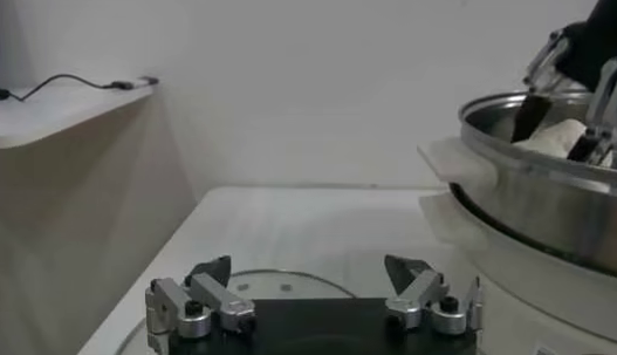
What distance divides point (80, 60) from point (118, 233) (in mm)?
384

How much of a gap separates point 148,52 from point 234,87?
0.581 feet

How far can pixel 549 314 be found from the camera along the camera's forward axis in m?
0.305

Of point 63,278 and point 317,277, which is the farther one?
point 63,278

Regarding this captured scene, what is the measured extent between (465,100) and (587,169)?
17.47 inches

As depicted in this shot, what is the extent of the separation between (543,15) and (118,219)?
897 mm

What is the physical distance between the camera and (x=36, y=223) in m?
0.875

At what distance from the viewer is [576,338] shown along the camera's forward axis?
0.953ft

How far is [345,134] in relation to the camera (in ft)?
2.353

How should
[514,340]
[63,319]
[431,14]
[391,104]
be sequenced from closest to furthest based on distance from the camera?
[514,340]
[431,14]
[391,104]
[63,319]

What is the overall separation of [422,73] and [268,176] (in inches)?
13.44

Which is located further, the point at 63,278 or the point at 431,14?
the point at 63,278

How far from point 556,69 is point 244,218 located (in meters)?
0.484

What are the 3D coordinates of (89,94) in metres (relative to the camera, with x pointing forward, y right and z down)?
(0.627, -0.371, -0.141)

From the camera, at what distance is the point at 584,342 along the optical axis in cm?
28.7

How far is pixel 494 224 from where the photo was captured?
32.1 centimetres

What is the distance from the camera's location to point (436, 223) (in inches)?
14.22

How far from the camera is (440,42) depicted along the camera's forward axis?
2.092 feet

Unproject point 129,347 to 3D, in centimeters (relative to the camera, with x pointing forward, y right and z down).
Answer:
(40.4, -19.3, 18.2)

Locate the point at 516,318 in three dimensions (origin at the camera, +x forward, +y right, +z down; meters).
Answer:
(0.326, 0.171, 0.116)

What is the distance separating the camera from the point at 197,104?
2.390ft

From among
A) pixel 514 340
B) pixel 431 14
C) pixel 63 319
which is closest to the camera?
pixel 514 340

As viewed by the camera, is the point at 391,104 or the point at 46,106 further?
the point at 391,104
